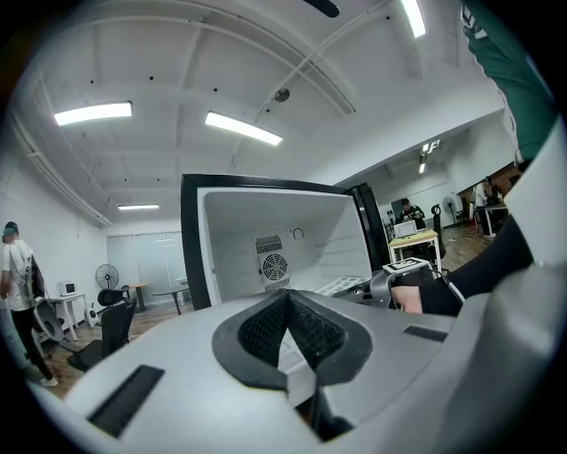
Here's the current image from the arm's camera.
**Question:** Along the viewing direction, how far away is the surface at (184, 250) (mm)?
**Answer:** The surface at (184, 250) sits about 137 mm away.

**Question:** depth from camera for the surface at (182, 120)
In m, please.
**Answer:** It's 1.780 m away.

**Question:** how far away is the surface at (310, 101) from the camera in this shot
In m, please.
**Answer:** Around 2.053 m.

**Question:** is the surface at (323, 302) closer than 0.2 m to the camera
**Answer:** yes

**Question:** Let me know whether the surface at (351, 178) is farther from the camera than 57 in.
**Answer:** yes

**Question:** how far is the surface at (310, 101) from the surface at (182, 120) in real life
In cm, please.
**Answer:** roughly 249.9 cm

